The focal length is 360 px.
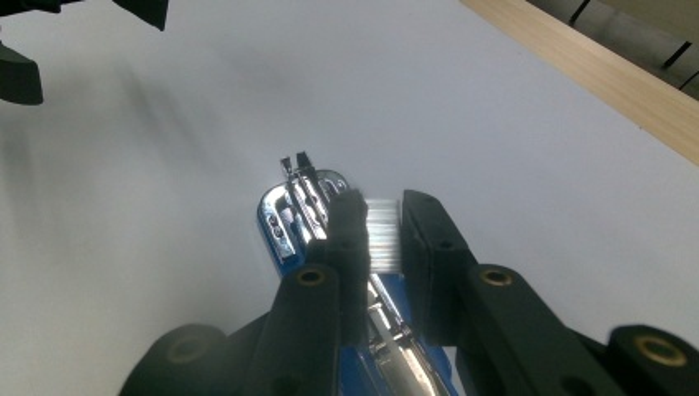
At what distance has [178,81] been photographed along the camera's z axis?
0.288 metres

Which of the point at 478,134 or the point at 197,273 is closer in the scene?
the point at 197,273

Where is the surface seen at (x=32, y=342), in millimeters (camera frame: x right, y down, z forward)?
(-154, 70, 174)

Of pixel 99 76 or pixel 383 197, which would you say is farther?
pixel 99 76

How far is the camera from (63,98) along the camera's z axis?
0.909 ft

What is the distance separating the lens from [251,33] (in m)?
0.326

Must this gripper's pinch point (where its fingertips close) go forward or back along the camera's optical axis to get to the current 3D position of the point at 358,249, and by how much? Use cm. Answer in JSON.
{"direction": "back", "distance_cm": 3.6}

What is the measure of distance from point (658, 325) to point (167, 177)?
287 millimetres

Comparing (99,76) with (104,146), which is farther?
(99,76)

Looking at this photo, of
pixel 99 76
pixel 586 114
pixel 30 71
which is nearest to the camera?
pixel 30 71

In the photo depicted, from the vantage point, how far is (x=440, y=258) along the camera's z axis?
7.5 cm

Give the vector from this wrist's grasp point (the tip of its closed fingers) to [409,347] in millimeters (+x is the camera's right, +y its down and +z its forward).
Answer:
(15, 51, 29)

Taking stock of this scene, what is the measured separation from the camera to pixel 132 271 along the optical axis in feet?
0.638

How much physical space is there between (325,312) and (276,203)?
0.482 feet

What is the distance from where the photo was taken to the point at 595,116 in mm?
260

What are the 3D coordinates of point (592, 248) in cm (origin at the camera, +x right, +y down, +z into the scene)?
(13.8, 2.8, 20.0)

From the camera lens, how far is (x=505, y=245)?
20.2 cm

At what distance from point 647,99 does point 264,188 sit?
12.81 inches

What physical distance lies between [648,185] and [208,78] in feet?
1.061

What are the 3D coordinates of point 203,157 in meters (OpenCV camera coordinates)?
(-0.098, -0.028, 0.241)

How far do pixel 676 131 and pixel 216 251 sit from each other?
1.156 ft

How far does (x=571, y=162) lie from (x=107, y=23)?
41.5cm

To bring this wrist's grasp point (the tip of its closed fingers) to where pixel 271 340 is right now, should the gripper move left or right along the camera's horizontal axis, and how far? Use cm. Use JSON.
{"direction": "left", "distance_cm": 2.1}

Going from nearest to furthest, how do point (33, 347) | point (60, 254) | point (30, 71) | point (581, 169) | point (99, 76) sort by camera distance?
point (30, 71) < point (33, 347) < point (60, 254) < point (581, 169) < point (99, 76)

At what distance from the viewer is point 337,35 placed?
0.324m

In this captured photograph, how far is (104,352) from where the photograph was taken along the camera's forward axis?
171mm

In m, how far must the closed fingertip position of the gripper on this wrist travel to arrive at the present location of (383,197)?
0.110
